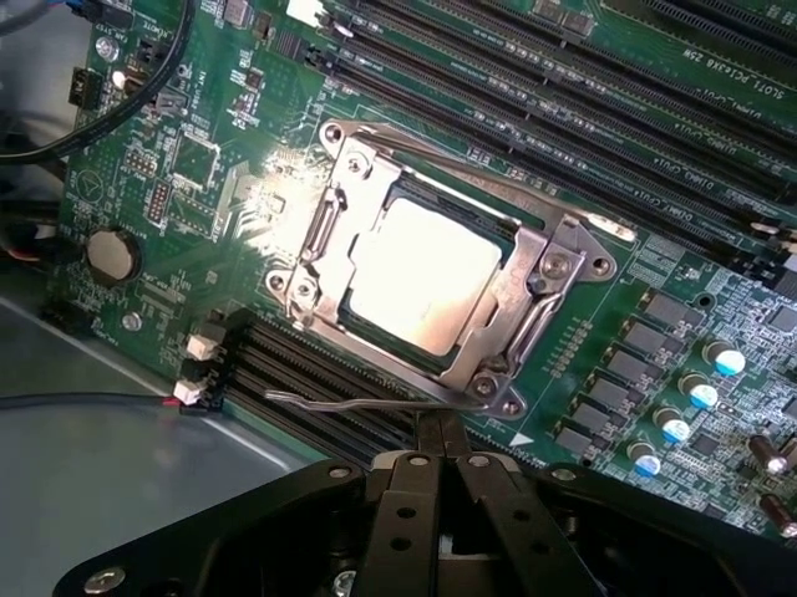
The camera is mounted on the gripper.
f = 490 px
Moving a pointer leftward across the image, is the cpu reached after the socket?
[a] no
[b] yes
[b]
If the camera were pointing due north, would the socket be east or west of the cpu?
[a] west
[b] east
[b]
